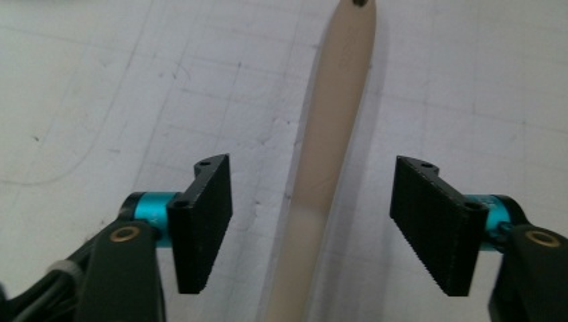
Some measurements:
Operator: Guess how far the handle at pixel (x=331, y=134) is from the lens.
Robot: 129 millimeters
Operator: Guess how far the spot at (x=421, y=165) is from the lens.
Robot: 91 millimeters
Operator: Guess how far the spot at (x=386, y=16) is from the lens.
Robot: 158 millimeters
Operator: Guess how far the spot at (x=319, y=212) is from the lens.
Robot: 122 millimeters
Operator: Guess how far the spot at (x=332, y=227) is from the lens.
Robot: 128 millimeters
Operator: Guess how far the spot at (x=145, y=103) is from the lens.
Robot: 143 millimeters
